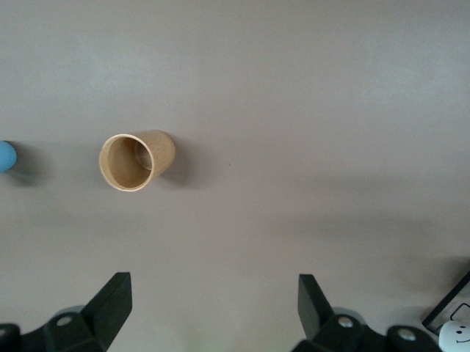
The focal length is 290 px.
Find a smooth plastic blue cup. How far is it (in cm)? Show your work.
Pixel: (7, 150)
Edge pixels: (8, 143), (8, 169)
Size in pixels = 169 - 143 = 26 px
True size ≈ 4.7 cm
Depth = focal length × true size / size in pixels = 290 × 4.7 / 26 = 52.4 cm
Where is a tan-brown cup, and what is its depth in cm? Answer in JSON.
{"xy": [136, 158], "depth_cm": 47.9}
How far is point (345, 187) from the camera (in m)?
0.525
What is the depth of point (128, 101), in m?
0.502
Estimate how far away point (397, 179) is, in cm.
51.9
